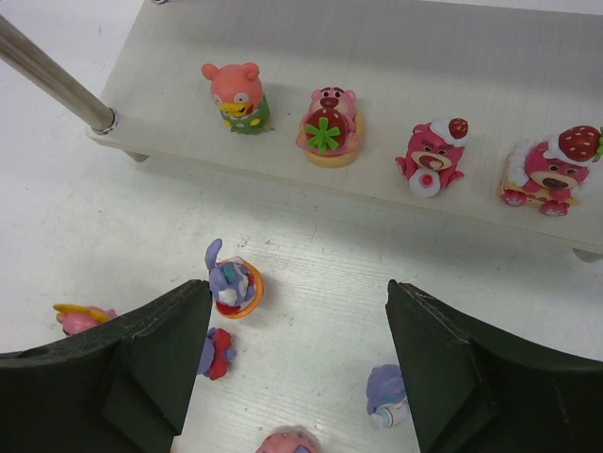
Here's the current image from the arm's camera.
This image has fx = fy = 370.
Question: In a pixel editor, which arrow, right or left, would you hold to drag a marker placed on the ringed bunny at (231, 283) over to the lilac bunny at (388, 391)?
[A] right
[B] left
Answer: [A]

Question: Going to the ringed bunny at (231, 283) after the lilac bunny at (388, 391), would the gripper head right or left?
[A] left
[B] right
Answer: [A]

